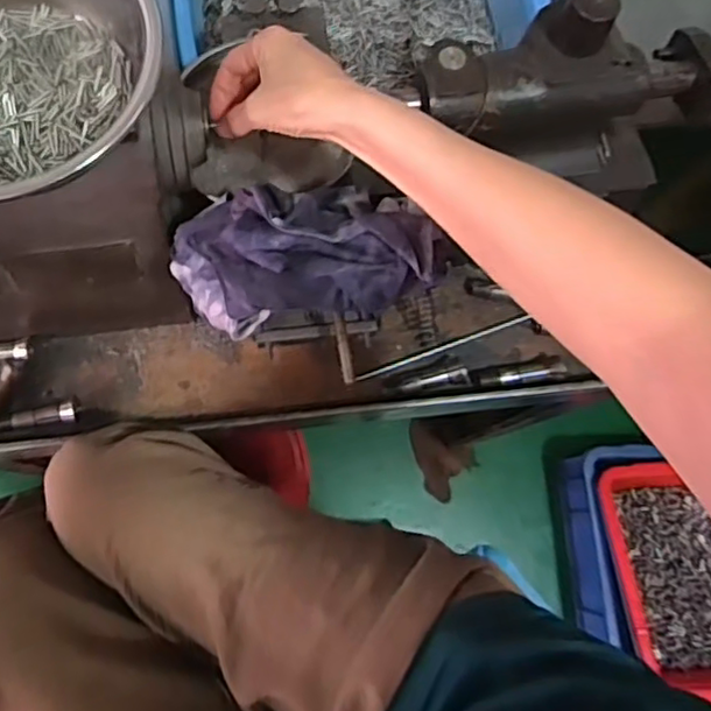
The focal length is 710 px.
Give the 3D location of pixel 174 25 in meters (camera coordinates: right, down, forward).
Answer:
(-0.169, -0.306, 0.594)

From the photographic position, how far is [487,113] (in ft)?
1.561

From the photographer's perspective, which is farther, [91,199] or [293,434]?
[293,434]

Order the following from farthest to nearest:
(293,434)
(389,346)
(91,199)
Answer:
(293,434) → (389,346) → (91,199)

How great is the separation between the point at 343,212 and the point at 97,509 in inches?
10.61

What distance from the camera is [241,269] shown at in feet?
1.479

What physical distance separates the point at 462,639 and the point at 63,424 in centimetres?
37.1

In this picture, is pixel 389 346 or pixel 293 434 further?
pixel 293 434

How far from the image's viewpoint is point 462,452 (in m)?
1.327

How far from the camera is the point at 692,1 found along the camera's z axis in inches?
43.49

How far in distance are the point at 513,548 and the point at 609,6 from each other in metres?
1.046

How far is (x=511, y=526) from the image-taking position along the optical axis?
1339mm

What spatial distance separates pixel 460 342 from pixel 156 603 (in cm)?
35.1

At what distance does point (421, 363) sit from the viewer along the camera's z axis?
0.697 m

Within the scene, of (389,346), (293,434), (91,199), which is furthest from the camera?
(293,434)

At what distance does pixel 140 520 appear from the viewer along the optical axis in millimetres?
489

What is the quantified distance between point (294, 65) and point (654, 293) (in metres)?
0.236

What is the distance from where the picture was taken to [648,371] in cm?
32.7

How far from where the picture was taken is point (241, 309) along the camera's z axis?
17.87 inches

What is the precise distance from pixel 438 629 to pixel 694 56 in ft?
1.350

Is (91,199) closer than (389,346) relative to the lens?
Yes

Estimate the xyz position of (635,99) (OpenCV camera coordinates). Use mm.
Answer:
(185, -179, 495)

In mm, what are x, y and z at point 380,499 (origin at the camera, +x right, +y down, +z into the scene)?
(26, 236, 1312)
